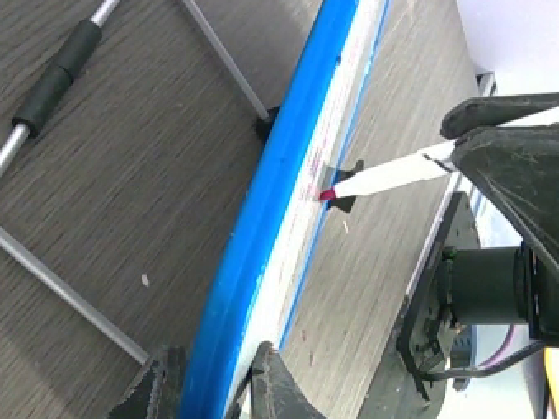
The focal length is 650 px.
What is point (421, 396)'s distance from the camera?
1.615ft

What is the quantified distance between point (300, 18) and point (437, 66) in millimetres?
241

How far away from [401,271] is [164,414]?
0.41 m

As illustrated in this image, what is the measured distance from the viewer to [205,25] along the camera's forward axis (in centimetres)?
30.6

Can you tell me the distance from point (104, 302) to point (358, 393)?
0.23m

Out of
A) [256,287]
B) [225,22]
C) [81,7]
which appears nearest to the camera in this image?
[256,287]

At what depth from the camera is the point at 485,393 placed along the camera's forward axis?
2.092 ft

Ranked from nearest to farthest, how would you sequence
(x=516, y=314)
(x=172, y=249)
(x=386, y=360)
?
(x=172, y=249) < (x=386, y=360) < (x=516, y=314)

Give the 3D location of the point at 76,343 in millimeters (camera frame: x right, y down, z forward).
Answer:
(-73, 49, 226)

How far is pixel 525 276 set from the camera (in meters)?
0.49

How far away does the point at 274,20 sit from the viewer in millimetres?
365

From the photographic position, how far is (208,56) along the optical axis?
1.022 feet

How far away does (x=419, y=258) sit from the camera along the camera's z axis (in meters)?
0.52

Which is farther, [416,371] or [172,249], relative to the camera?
[416,371]

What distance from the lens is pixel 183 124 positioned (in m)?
0.29

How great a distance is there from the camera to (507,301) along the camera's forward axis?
497mm

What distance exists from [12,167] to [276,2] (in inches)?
8.02

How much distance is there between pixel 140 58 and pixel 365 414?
269 mm

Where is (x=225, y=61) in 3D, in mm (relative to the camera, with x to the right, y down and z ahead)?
(-27, -70, 319)

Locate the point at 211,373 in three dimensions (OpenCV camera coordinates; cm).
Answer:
(-1.1, 2.6, 9.9)

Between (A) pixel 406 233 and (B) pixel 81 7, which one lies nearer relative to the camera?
(B) pixel 81 7

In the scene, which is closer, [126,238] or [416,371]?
[126,238]

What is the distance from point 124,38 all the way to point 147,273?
9.5cm
